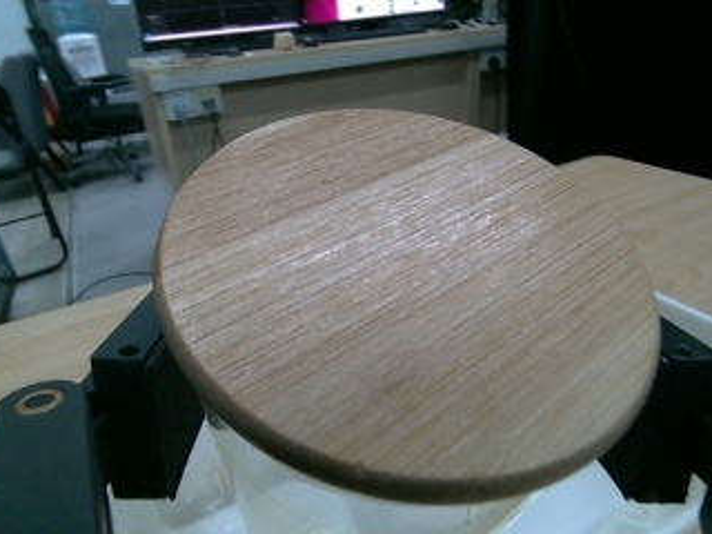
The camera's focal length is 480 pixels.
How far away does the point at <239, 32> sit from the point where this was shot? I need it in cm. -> That's 172.1 cm.
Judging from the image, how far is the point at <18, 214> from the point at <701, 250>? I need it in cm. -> Best guess: 306.3 cm.
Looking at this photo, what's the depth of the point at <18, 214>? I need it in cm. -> 257.8 cm, roughly.
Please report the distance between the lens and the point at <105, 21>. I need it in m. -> Estimated at 2.985 m.
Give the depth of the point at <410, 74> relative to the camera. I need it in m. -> Somewhere near 1.709 m.
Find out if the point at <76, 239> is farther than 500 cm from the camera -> No
